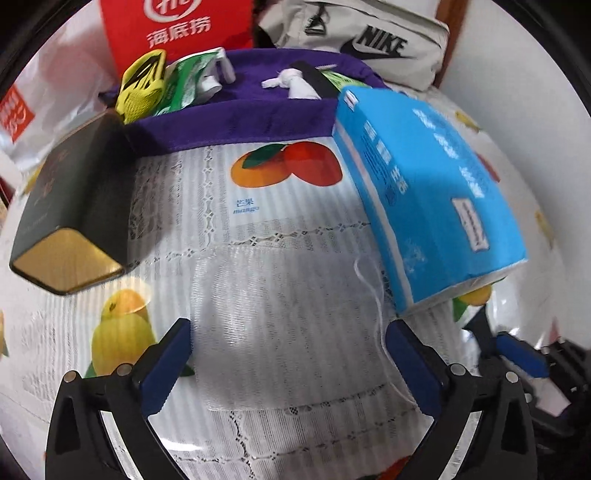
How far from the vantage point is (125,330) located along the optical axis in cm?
10.4

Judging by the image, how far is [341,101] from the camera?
0.141 m

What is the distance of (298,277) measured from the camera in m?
0.126

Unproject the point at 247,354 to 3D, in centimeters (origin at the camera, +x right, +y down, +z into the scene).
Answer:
(-2.2, 4.9, 10.6)

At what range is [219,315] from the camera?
0.372 feet

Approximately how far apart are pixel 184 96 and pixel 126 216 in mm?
117

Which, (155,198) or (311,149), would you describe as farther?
(311,149)

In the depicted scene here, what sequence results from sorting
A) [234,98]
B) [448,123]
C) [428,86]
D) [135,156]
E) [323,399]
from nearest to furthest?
[323,399] < [448,123] < [135,156] < [234,98] < [428,86]

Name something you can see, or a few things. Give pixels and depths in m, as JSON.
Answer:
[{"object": "white gauze cloth", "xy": [288, 325], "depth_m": 0.113}, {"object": "fruit-print counter", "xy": [259, 214], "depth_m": 0.142}]

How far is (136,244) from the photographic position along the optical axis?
0.127m

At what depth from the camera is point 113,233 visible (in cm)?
10.7

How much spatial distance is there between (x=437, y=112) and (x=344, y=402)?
8.23 inches

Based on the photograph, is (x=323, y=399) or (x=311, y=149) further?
(x=311, y=149)

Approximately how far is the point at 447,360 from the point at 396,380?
0.132 feet

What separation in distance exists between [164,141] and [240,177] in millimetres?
82

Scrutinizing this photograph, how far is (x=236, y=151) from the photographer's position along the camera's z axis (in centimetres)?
16.6

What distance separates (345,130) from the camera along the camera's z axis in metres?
0.149

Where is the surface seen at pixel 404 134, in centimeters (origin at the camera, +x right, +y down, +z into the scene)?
(6.3, -6.8, 10.3)
